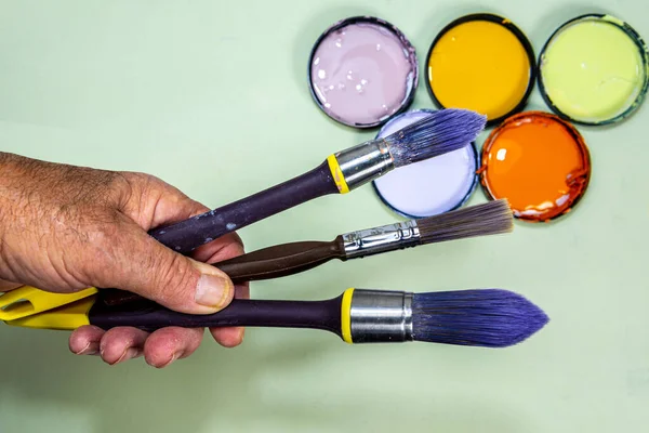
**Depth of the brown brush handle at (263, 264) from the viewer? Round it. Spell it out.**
Fifty-seven centimetres.

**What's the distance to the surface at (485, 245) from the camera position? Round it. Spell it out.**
Sixty-seven centimetres.

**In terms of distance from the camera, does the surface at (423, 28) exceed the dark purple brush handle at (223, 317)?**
Yes.

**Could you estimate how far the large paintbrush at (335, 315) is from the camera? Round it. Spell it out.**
Fifty-four centimetres.

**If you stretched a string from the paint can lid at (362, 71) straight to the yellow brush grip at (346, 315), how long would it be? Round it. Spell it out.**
Twenty centimetres.

